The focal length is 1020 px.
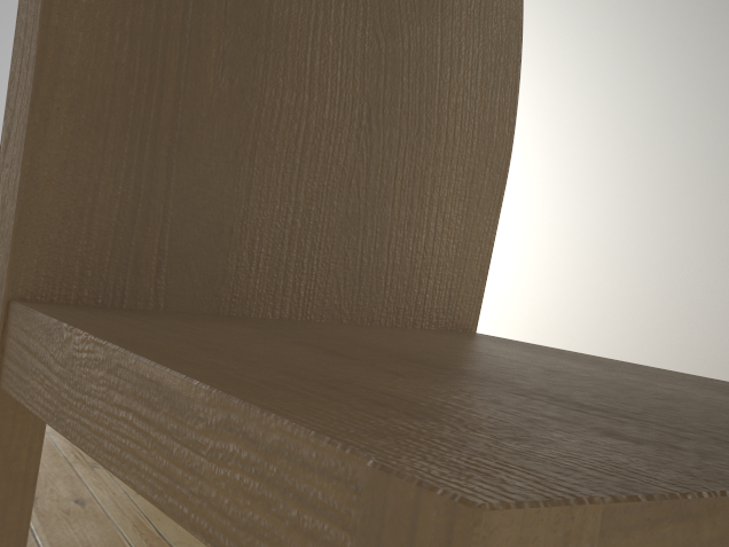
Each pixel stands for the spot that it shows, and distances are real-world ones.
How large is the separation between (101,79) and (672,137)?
502cm

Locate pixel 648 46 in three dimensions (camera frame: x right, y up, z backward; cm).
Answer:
(147, 118, -547)

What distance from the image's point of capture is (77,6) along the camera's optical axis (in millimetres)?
538

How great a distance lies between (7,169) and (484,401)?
32 centimetres

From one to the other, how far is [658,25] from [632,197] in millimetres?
888

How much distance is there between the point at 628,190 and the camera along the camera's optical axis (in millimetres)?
5481

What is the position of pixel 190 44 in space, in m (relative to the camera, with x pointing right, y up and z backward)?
(-0.10, 0.13, -0.58)

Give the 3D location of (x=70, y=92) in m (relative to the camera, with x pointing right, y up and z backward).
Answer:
(-0.16, 0.10, -0.54)

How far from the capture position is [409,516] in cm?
23

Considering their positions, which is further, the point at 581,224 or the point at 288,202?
the point at 581,224

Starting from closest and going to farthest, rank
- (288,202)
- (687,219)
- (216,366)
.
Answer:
(216,366)
(288,202)
(687,219)

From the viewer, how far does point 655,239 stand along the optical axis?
207 inches

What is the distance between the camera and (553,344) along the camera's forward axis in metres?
5.91

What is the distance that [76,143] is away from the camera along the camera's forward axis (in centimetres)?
55

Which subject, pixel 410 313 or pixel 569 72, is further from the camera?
pixel 569 72

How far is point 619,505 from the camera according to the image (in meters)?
0.24

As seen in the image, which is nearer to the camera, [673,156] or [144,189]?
[144,189]

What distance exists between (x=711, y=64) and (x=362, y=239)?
4.79m

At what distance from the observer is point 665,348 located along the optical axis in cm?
512

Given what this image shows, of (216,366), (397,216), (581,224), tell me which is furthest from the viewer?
(581,224)

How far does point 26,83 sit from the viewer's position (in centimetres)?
54

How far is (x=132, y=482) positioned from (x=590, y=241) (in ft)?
18.1

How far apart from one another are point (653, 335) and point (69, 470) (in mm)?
3862
